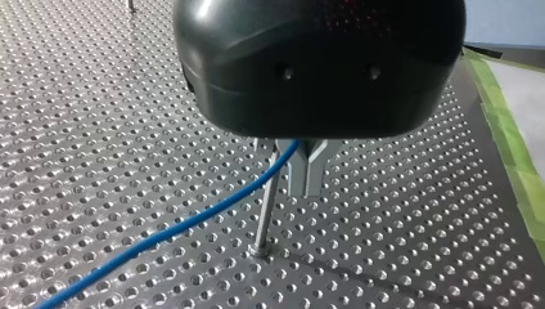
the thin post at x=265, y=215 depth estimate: 29 cm
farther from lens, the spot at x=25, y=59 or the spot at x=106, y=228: the spot at x=25, y=59
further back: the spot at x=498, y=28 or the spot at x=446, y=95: the spot at x=498, y=28
